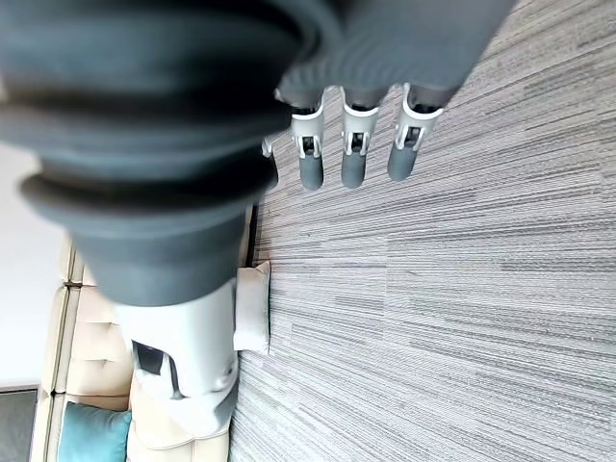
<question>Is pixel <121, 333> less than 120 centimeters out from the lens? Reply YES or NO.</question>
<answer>NO.</answer>
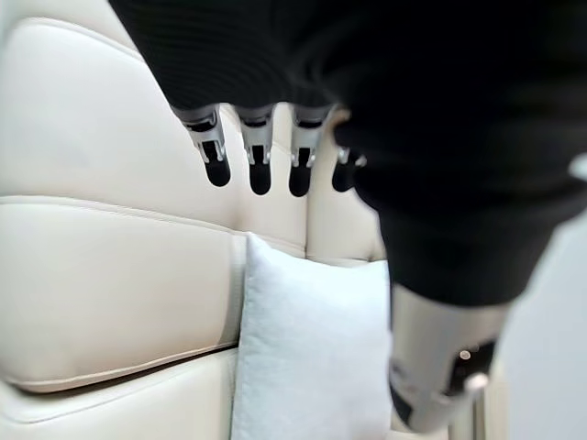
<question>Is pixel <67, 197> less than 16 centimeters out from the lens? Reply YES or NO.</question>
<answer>NO.</answer>
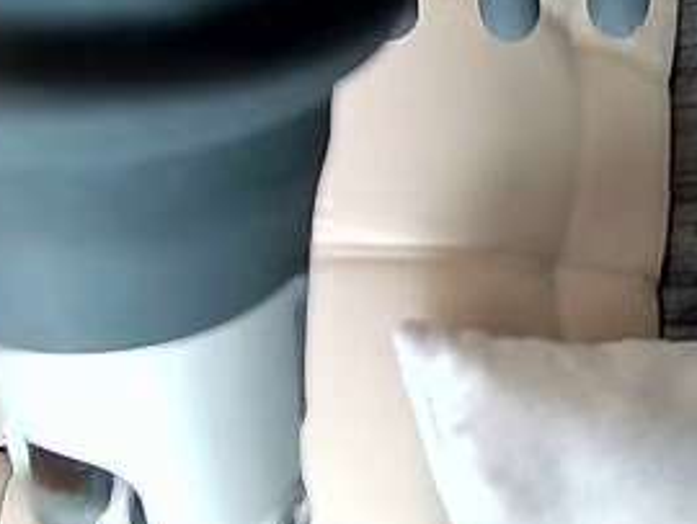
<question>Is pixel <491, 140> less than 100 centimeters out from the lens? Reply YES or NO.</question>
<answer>YES.</answer>
